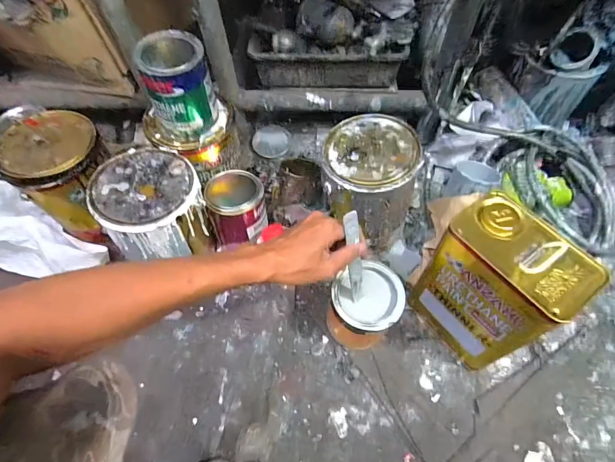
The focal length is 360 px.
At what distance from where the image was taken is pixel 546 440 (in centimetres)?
56.2

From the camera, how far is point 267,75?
0.73 metres

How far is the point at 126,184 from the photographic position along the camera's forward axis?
567mm

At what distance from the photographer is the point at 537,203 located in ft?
2.26

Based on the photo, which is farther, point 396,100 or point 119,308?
point 396,100

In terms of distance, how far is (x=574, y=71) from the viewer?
0.69 metres

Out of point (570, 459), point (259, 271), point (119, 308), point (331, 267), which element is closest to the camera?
point (119, 308)

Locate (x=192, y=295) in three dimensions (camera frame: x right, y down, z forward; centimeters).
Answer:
(-10.8, 6.0, 33.4)

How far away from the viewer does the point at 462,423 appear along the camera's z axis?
566mm

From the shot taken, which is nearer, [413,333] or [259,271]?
[259,271]

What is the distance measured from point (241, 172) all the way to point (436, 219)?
1.209 ft

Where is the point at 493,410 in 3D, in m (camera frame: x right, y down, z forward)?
(0.296, 0.287, 0.572)

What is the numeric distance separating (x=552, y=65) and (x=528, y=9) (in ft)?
0.38

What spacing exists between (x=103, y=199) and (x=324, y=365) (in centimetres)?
44.5

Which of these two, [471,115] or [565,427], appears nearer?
[565,427]

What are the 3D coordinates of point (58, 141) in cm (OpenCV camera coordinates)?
(-42.6, -15.3, 60.9)

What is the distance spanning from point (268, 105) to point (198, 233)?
32.8cm

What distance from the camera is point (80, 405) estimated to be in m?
0.26

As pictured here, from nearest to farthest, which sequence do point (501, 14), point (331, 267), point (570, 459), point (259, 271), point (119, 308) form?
1. point (119, 308)
2. point (259, 271)
3. point (331, 267)
4. point (570, 459)
5. point (501, 14)

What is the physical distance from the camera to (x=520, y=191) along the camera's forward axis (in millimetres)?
720

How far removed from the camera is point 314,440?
56.0 cm

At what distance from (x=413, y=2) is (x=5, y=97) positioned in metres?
0.94

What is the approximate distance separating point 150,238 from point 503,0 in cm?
77.2
